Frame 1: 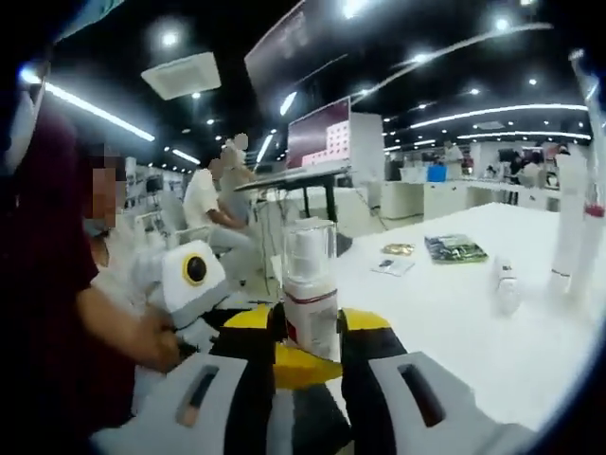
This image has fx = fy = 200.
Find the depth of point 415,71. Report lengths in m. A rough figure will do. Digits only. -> 2.3
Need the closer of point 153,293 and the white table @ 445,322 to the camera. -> point 153,293
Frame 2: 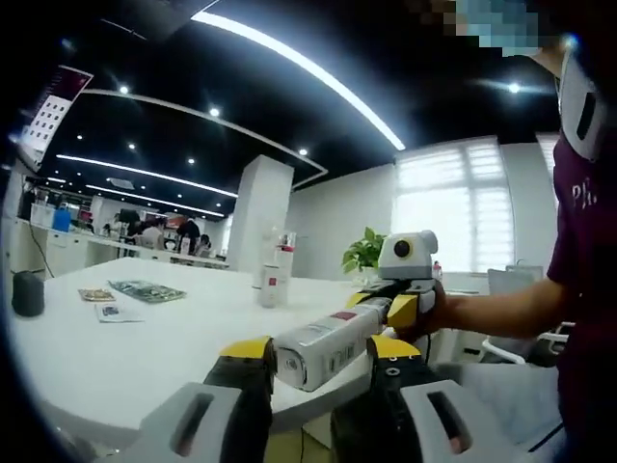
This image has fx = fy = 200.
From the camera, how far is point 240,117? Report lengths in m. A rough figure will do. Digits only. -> 2.3
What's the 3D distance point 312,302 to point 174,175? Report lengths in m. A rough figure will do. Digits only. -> 5.1
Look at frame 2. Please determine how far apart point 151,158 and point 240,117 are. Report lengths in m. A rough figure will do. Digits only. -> 2.7
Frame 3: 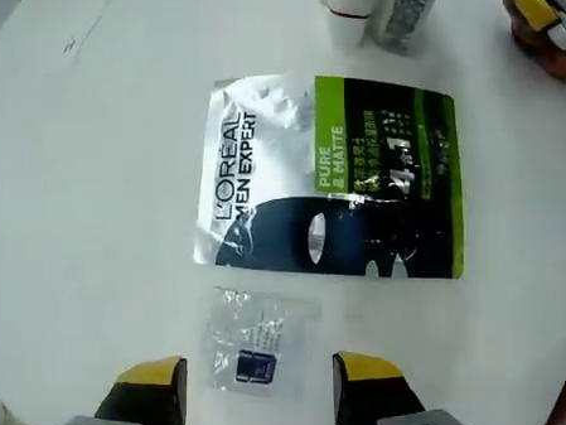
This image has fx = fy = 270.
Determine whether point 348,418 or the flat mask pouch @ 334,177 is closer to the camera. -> point 348,418
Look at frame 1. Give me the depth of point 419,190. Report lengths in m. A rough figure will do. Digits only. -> 3.1
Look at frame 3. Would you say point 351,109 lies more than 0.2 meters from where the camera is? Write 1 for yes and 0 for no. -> 0
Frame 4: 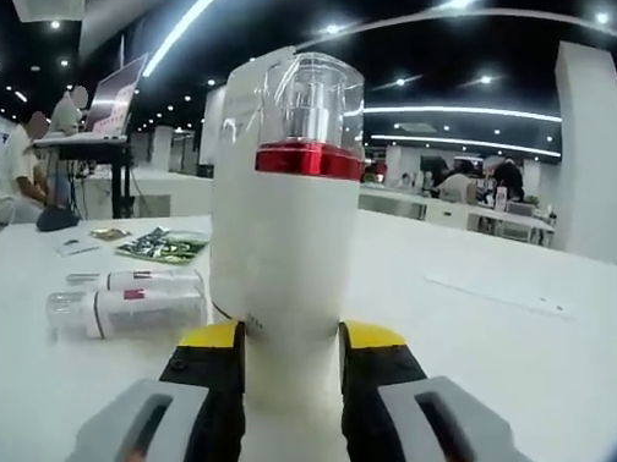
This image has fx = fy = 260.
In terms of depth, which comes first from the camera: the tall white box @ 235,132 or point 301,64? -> point 301,64
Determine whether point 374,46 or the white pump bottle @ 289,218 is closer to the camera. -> white pump bottle @ 289,218
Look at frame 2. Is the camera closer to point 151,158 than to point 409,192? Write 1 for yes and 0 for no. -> 0
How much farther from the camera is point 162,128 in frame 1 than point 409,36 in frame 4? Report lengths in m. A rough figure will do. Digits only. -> 0.9
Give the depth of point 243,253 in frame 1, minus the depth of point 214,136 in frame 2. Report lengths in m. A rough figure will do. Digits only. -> -1.2
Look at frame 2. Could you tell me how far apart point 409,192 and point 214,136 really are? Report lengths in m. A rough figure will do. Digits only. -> 3.2
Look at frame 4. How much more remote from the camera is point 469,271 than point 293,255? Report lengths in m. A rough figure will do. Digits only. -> 0.3
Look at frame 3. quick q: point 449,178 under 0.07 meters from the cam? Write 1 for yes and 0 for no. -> 0
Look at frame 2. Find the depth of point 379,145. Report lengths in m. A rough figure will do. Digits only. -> 2.6
